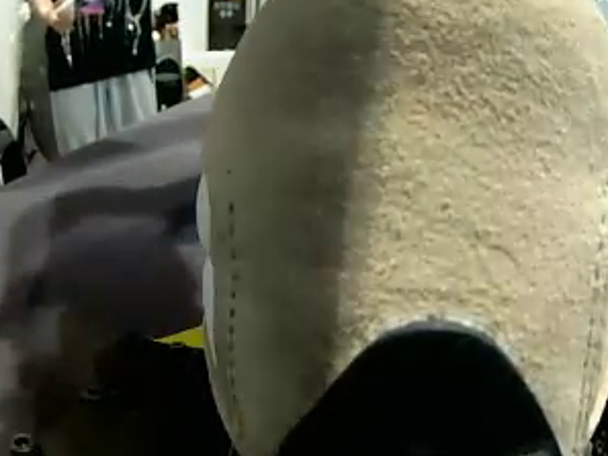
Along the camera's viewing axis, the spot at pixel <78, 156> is 39.7 cm out.
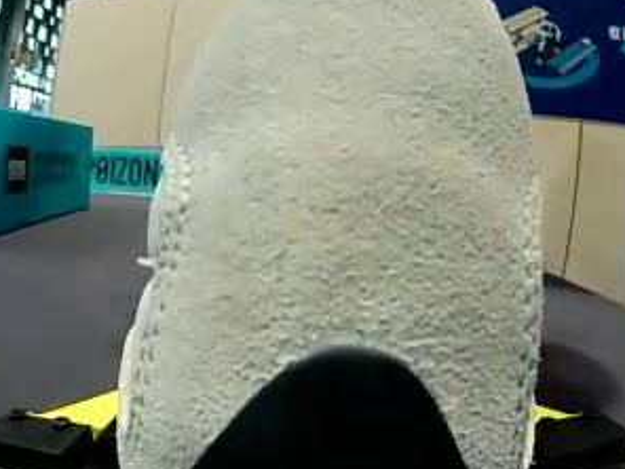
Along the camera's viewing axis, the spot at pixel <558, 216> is 222.1 cm out.
